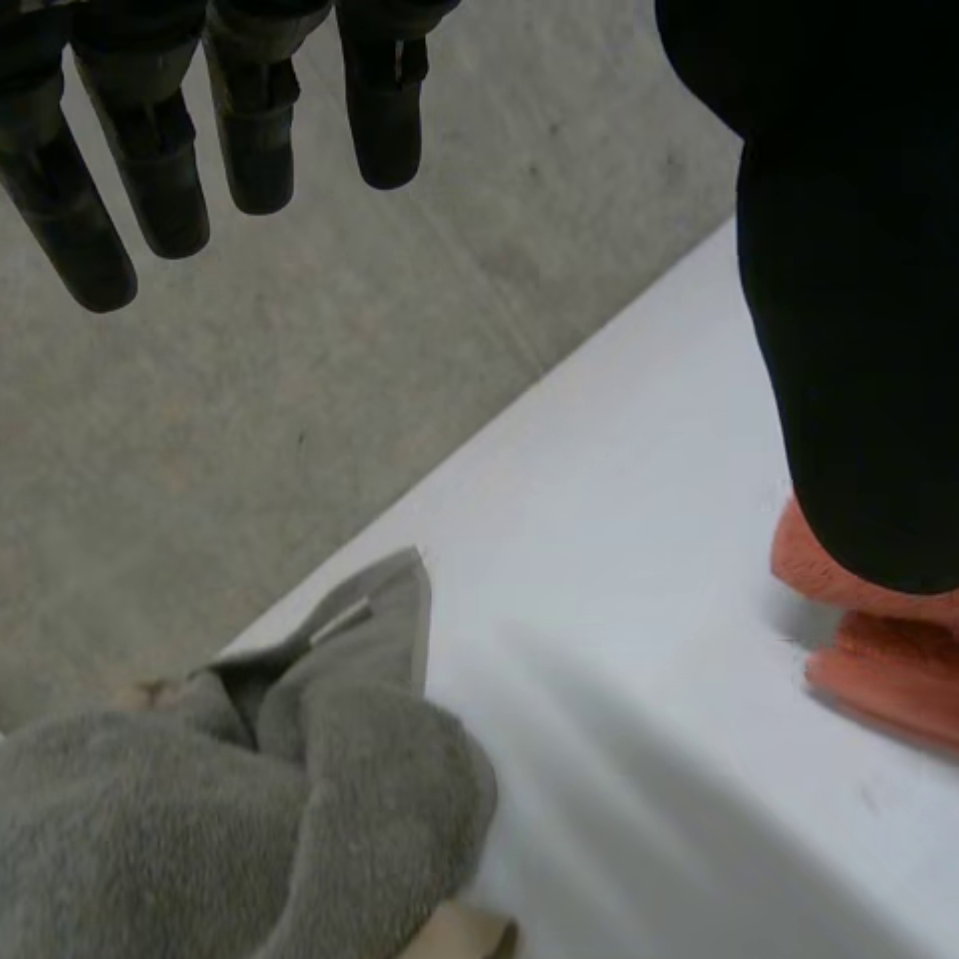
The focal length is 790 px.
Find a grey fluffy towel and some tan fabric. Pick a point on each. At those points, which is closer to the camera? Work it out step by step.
Grey fluffy towel: pixel (292, 808), depth ≈ 29.6 cm
Tan fabric: pixel (460, 930), depth ≈ 25.7 cm
Depths: 25.7 < 29.6
Closer to the camera: tan fabric
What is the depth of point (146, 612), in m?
0.68
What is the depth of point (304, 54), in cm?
62.6
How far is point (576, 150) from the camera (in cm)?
69.5
